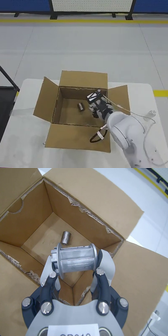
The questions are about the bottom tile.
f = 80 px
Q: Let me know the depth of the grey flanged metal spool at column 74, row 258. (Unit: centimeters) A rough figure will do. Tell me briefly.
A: Somewhere near 10 centimetres.
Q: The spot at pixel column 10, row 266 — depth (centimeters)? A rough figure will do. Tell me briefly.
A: 16 centimetres or so.
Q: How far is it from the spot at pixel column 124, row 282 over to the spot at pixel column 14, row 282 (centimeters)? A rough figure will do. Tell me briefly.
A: ~24 centimetres
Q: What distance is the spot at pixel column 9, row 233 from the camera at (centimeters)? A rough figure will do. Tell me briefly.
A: The spot at pixel column 9, row 233 sits about 22 centimetres away.
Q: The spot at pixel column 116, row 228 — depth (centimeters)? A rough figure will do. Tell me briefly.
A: The spot at pixel column 116, row 228 sits about 22 centimetres away.
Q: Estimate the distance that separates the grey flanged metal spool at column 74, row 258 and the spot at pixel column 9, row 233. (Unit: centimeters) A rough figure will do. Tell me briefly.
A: The distance is about 26 centimetres.
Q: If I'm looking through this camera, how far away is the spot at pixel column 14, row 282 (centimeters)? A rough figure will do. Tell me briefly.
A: It's 15 centimetres away.
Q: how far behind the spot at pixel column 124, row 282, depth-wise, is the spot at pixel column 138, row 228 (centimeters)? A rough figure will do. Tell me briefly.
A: Roughly 104 centimetres.
